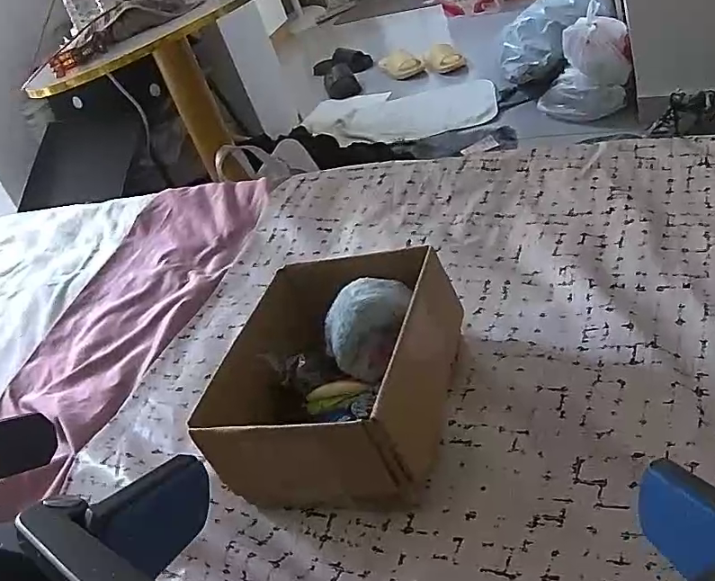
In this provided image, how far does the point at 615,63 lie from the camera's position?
1.623 m

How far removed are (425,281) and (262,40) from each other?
6.021 ft

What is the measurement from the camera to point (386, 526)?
1.589 ft

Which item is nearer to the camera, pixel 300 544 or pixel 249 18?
pixel 300 544

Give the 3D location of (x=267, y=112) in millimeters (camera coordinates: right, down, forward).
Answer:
(-297, -573, 2119)

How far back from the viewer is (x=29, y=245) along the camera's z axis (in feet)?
3.913

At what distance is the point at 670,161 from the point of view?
712mm

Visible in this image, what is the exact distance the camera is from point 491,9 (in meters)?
2.606

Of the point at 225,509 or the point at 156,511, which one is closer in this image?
the point at 156,511

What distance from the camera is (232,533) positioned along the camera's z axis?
50.4 centimetres

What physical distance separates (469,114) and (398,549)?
166.6 centimetres

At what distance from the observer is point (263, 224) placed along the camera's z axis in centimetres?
91.9

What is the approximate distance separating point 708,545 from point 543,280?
56.9 cm

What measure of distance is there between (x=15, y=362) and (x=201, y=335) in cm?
34.1

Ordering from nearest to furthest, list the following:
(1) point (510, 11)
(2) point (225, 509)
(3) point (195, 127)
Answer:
(2) point (225, 509), (3) point (195, 127), (1) point (510, 11)

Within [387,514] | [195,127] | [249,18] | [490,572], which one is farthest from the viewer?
[249,18]

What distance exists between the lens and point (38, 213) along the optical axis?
1295 millimetres

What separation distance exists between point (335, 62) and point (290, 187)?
1.750 metres

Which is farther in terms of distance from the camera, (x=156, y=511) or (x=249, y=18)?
(x=249, y=18)

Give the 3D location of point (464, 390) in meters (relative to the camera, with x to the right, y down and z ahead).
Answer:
(0.090, 0.085, 0.562)

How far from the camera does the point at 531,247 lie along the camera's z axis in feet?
2.258

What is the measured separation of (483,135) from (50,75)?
3.901 ft

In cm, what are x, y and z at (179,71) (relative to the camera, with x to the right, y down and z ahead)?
(-36.2, -43.5, 126.8)
